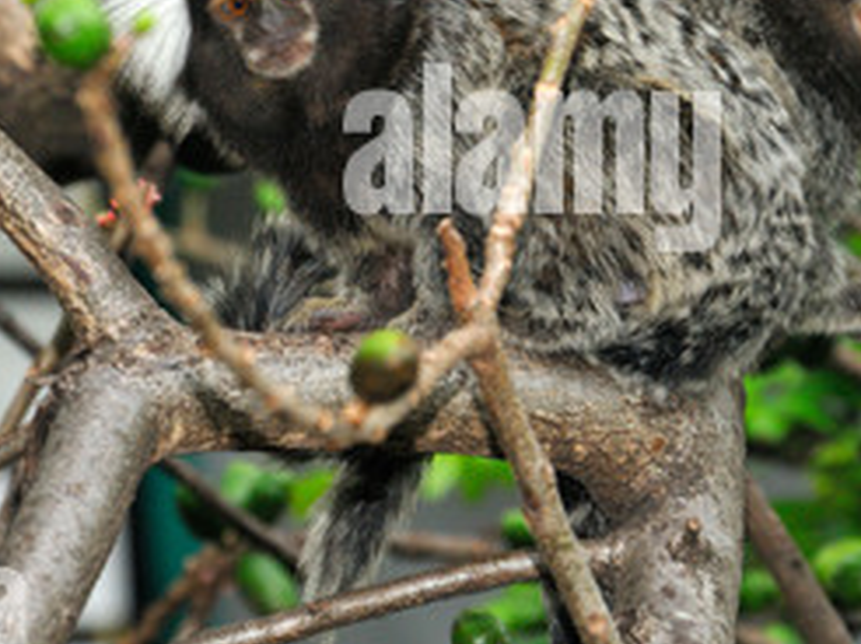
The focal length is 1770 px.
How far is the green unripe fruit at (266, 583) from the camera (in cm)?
278.9
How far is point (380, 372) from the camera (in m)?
1.161
